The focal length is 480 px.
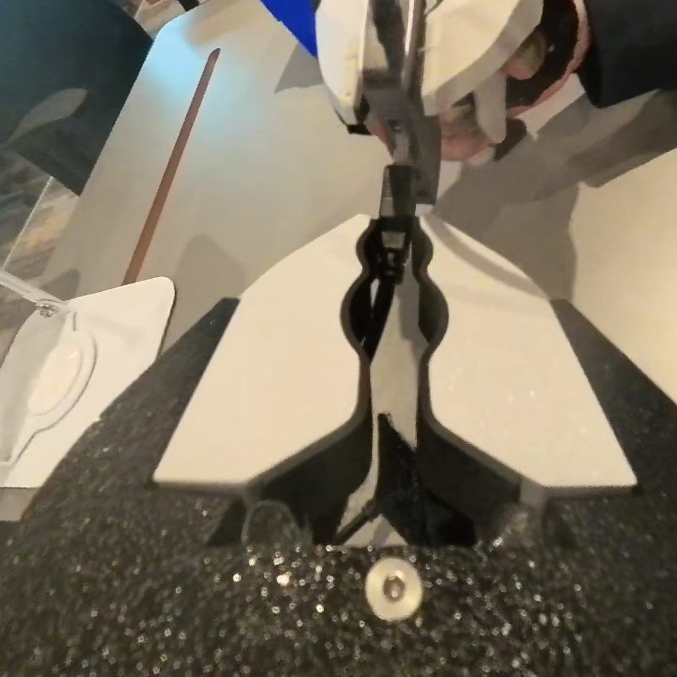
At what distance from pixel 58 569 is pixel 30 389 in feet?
1.572

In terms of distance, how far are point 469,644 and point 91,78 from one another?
133.3cm

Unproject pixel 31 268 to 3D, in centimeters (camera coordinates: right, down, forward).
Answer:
(-135.8, -35.6, 231.6)

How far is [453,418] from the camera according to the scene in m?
0.074

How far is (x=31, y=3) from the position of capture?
1018 mm

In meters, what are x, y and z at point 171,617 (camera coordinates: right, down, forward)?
(-0.016, 0.026, 0.055)

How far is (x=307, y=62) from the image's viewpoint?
457 millimetres

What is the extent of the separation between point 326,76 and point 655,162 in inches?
8.36

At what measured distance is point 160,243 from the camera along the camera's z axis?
470mm

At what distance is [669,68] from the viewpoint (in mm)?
201

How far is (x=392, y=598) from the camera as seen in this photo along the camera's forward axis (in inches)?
2.32

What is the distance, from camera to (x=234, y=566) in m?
0.058

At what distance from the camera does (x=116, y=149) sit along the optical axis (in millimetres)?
614

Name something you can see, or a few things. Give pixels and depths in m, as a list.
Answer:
- black USB plug (396, 196): 0.124 m
- grey hub (423, 145): 0.121 m
